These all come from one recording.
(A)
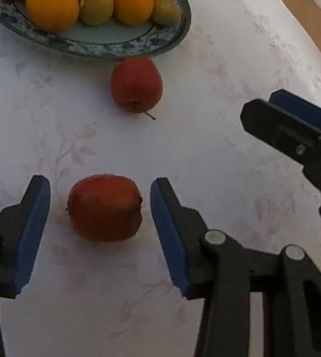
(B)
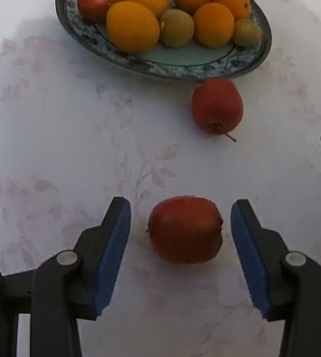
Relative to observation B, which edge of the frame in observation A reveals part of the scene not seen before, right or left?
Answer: right
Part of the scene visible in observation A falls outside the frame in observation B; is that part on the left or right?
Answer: right
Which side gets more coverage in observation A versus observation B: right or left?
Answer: right
